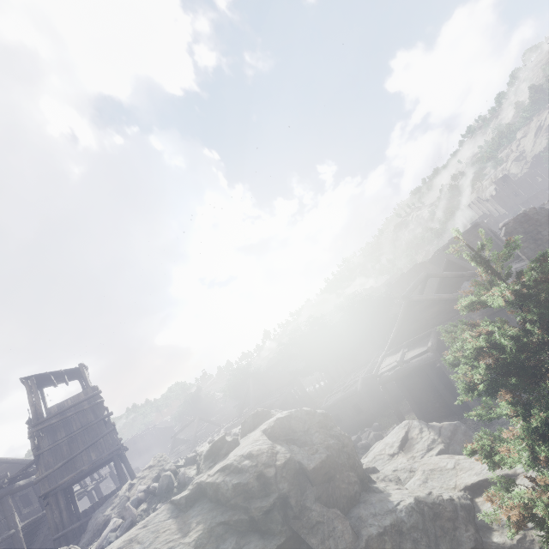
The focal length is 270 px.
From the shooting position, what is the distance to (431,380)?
18.2m

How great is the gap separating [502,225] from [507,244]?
53.2 ft

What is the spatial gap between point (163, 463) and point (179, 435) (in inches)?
2061

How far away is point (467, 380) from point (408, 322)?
52.5 ft

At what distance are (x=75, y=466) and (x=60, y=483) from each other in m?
0.81

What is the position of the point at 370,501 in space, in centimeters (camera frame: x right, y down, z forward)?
(304, 722, 873)

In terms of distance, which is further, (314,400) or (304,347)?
(314,400)

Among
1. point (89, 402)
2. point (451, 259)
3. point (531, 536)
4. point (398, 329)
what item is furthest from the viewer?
point (451, 259)

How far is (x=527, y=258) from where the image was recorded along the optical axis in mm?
16453

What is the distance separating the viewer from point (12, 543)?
1695 cm

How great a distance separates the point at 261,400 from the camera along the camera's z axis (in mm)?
35031

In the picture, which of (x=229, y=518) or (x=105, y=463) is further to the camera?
(x=105, y=463)

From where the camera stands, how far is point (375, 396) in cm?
2625

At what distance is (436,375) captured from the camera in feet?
59.2

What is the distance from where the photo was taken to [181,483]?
9.64 m

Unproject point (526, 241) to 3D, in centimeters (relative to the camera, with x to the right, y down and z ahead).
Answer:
(1510, -198, 1647)

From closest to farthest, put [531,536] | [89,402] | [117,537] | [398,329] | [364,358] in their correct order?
[531,536], [117,537], [89,402], [398,329], [364,358]

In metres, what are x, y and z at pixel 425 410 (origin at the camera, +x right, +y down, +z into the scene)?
(10.44, 9.43, 19.03)

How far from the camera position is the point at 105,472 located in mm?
56406

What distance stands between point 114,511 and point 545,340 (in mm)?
15984

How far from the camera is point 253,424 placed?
11438mm

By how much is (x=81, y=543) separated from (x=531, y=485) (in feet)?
57.0

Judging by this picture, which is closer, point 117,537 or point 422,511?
point 422,511
